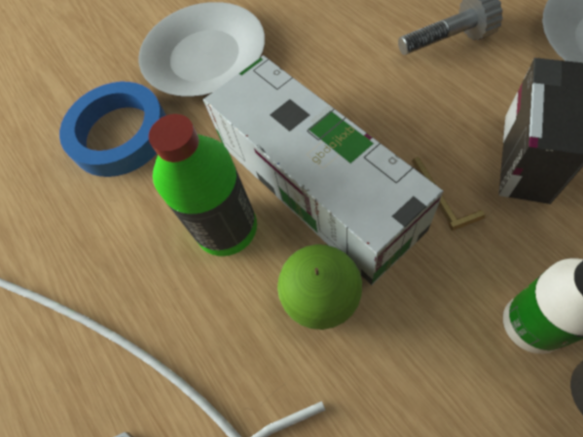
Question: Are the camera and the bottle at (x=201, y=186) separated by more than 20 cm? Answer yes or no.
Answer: Yes.

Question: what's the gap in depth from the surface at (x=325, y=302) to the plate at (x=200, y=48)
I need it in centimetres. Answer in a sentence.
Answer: I'd say 21 cm.

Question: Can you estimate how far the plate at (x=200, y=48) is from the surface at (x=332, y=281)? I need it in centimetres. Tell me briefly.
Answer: Around 35 cm, point to point.

